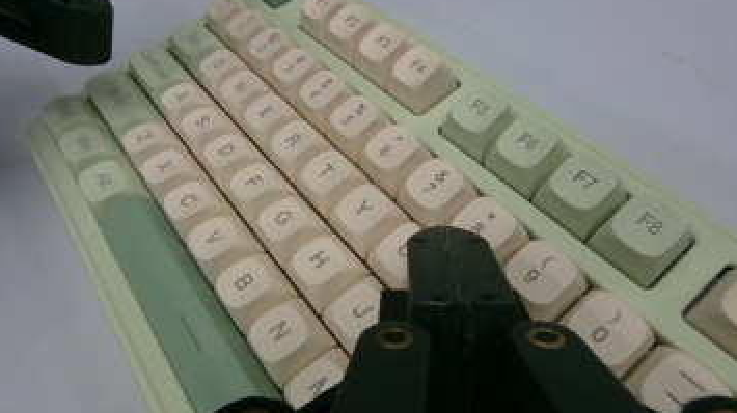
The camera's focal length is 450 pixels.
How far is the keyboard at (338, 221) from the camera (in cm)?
13.8
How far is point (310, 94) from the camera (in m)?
0.154
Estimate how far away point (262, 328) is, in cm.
11.4
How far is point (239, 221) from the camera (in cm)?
13.8
